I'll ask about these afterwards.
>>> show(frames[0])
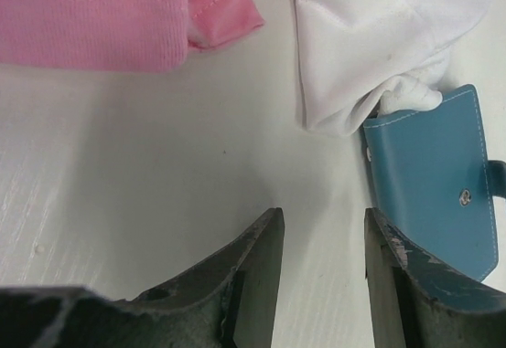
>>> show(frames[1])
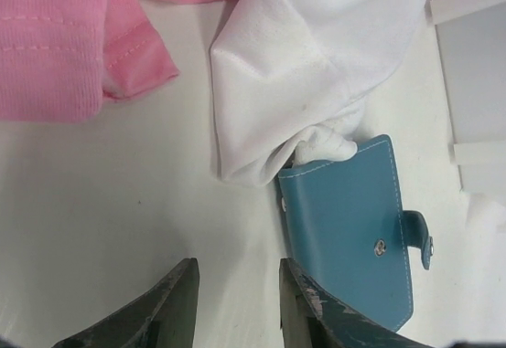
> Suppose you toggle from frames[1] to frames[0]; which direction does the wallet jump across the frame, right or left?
right
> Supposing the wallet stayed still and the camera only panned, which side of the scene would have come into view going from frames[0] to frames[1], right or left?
right
